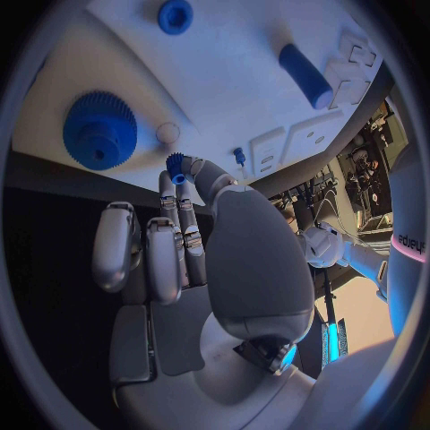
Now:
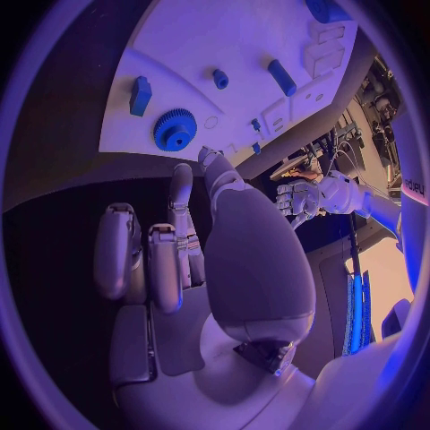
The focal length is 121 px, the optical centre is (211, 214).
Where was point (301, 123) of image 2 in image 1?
[290, 167]
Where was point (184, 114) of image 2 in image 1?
[108, 103]
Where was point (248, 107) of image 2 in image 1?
[232, 125]
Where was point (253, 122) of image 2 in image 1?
[237, 152]
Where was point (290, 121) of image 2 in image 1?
[280, 162]
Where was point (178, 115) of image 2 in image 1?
[97, 103]
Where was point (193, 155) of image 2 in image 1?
[142, 180]
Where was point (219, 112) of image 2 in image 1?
[183, 118]
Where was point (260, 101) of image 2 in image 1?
[252, 121]
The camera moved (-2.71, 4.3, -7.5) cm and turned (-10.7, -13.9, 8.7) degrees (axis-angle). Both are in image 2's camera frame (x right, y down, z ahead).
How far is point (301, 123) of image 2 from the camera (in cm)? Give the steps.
Same point in image 1: (290, 167)
Lens distortion: too large to triangulate
Depth ≈ 27.0 cm
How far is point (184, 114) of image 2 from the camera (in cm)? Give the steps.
Same point in image 1: (108, 103)
Lens distortion: too large to triangulate
Depth ≈ 12.6 cm
